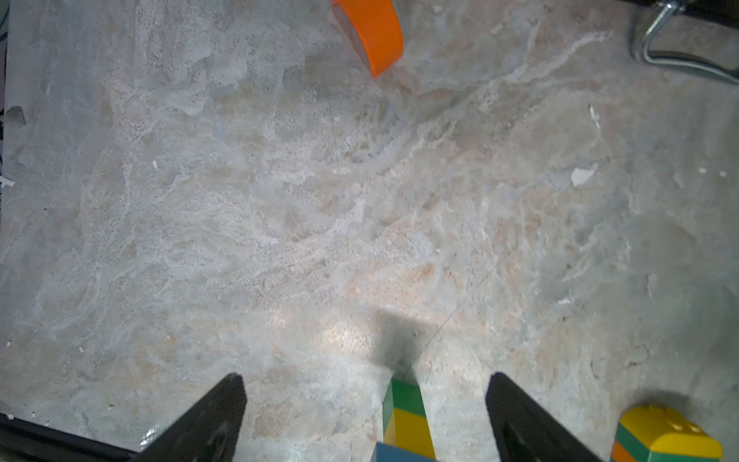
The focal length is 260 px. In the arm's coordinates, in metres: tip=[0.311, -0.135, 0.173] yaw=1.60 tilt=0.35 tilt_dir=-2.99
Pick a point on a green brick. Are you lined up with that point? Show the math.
Green brick: at (404, 398)
Spot straight below the gripper: (372, 269)
Offset right in the image ≈ 0.032 m
Offset up in the image ≈ -0.114 m
Image right, in the arm's axes = (cos(yaw), sin(yaw)) = (cos(1.60), sin(1.60)) = (-0.029, 1.000)
Image up, in the arm's axes = (-sin(yaw), cos(yaw)) = (-1.000, -0.029)
Move = offset right × image right + offset up × image up = 0.032 × (-0.029, 1.000) + (-0.114) × (-1.000, -0.029) = (0.113, 0.035) m
Target = tip + move = (0.311, -0.135) + (0.113, 0.035) = (0.424, -0.100) m
Length of the move = √(0.113² + 0.035²) = 0.118 m
Lined up (within 0.02 m)? 0.118 ≥ 0.02, so no
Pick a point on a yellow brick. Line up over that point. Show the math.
Yellow brick: at (406, 434)
Spot straight below the gripper: (372, 269)
Offset right in the image ≈ 0.030 m
Offset up in the image ≈ -0.116 m
Image right, in the arm's axes = (cos(yaw), sin(yaw)) = (cos(1.60), sin(1.60)) = (-0.029, 1.000)
Image up, in the arm's axes = (-sin(yaw), cos(yaw)) = (-1.000, -0.029)
Move = offset right × image right + offset up × image up = 0.030 × (-0.029, 1.000) + (-0.116) × (-1.000, -0.029) = (0.115, 0.033) m
Target = tip + move = (0.311, -0.135) + (0.115, 0.033) = (0.426, -0.102) m
Length of the move = √(0.115² + 0.033²) = 0.120 m
Lined up to begin with (within 0.02 m)? 0.120 ≥ 0.02, so no
